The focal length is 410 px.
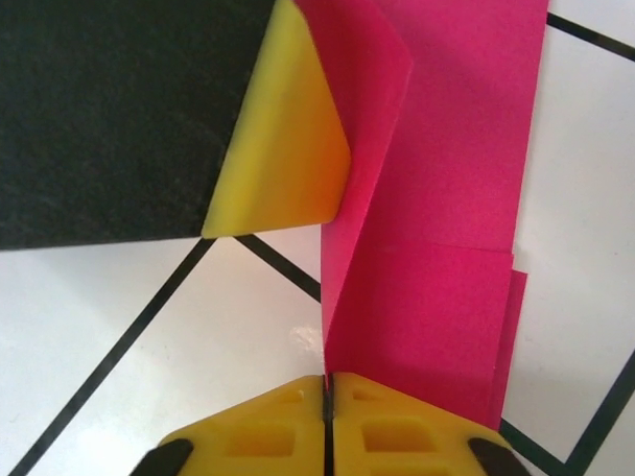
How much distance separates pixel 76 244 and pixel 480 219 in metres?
0.086

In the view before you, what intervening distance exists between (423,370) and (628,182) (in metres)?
0.068

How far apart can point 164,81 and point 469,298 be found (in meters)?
0.078

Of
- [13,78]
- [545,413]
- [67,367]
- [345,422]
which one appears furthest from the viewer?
[67,367]

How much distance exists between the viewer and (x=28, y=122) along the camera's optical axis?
45mm

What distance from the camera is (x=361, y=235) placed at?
0.103 meters

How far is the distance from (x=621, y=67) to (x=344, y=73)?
0.074 m

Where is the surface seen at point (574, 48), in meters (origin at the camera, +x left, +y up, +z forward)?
(-0.070, 0.052, 0.112)

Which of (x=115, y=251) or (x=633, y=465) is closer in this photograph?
(x=633, y=465)

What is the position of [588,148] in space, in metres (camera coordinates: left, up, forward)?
(-0.069, 0.023, 0.104)

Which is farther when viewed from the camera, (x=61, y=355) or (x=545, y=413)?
(x=61, y=355)

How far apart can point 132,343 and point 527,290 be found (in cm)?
10.0

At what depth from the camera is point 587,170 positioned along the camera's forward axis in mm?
102

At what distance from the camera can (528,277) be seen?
0.097 metres

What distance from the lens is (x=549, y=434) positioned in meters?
0.087

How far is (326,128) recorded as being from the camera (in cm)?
7.3

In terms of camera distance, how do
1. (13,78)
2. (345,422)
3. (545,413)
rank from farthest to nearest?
(545,413)
(345,422)
(13,78)

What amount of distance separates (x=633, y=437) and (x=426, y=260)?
0.056 meters

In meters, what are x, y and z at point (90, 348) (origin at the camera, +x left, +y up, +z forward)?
(0.061, -0.029, 0.109)

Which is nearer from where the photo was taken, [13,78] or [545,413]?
[13,78]

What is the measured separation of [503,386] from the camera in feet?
0.298

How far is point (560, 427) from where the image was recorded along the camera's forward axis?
8.7cm

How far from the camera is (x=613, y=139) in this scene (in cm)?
10.3
